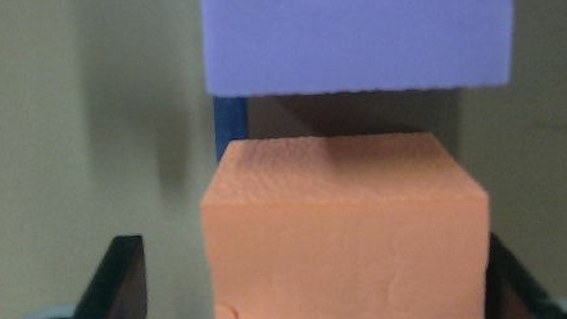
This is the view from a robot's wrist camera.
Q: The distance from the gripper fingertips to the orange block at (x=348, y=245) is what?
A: 35 mm
